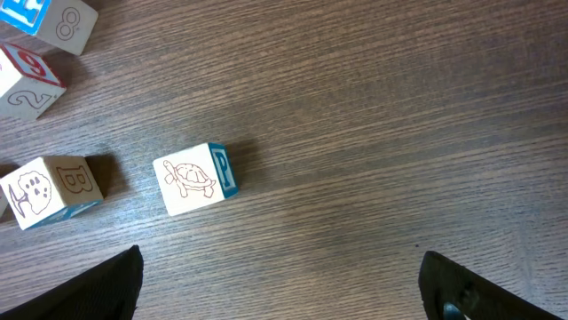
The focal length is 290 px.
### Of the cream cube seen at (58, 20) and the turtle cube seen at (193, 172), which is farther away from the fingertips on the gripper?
cream cube

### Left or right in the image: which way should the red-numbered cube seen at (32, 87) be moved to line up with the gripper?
right

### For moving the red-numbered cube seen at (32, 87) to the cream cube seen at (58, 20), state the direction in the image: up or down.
up

